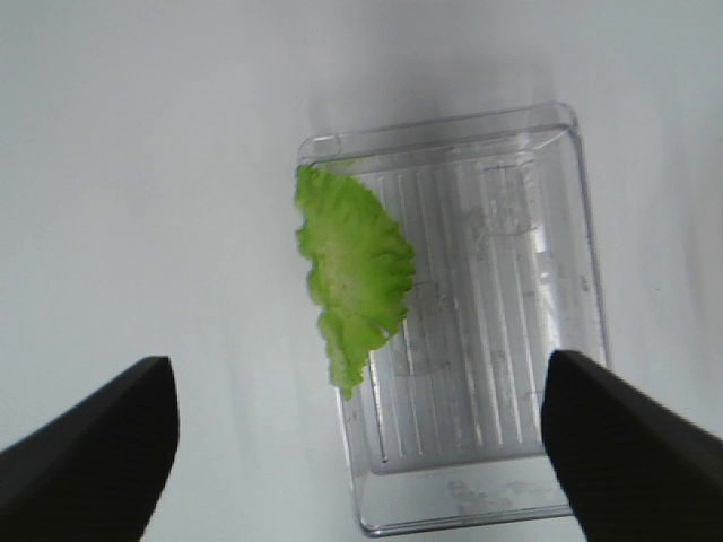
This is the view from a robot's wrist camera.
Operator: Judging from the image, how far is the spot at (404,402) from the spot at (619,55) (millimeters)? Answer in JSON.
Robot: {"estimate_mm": 227}
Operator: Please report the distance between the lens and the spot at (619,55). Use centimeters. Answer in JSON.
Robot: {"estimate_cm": 30.8}
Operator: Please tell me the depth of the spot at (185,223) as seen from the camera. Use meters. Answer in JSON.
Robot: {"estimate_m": 0.321}
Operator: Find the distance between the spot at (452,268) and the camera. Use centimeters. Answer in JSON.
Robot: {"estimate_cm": 31.8}
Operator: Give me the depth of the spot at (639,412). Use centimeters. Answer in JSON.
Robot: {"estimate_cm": 9.1}
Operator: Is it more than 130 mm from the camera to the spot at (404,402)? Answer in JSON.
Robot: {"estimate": true}
